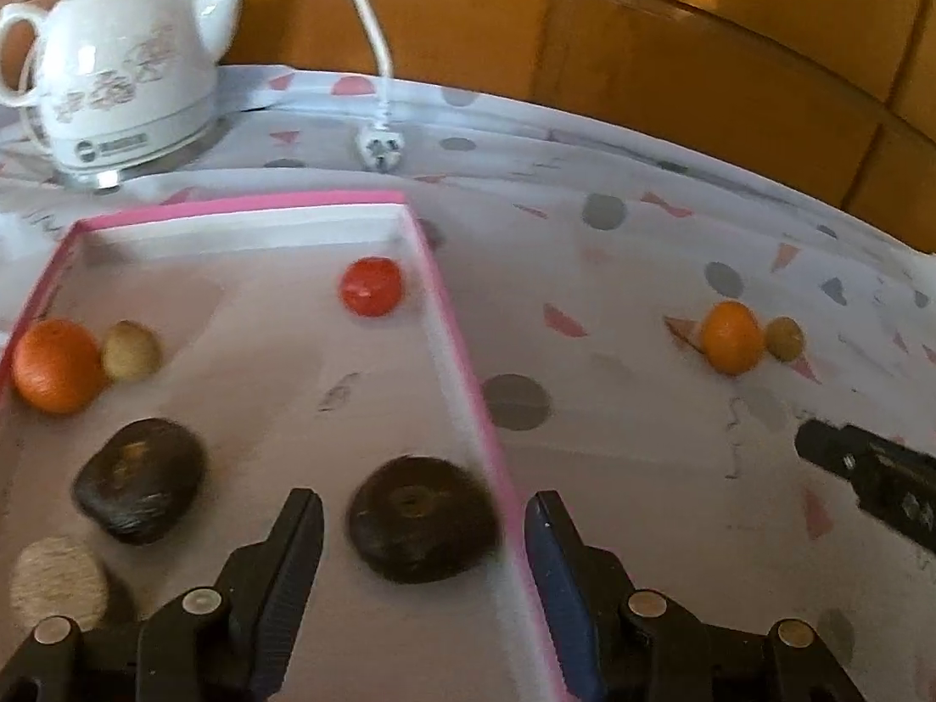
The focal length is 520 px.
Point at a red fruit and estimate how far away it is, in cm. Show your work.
Position in the image: (372, 284)
Edge pixels: (337, 287), (405, 287)
Size in pixels = 405 − 337 = 68 px
Actual size ≈ 3.0 cm
Depth = focal length × actual size ÷ size in pixels = 520 × 3.0 ÷ 68 = 22.9 cm
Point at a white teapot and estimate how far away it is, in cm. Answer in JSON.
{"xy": [126, 70], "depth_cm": 26.3}
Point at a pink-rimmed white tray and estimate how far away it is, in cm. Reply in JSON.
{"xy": [472, 404], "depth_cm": 17.4}
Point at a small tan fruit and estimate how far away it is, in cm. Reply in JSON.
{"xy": [131, 350], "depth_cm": 18.2}
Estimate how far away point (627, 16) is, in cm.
35.6
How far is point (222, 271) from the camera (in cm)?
24.8
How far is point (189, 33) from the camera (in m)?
0.285
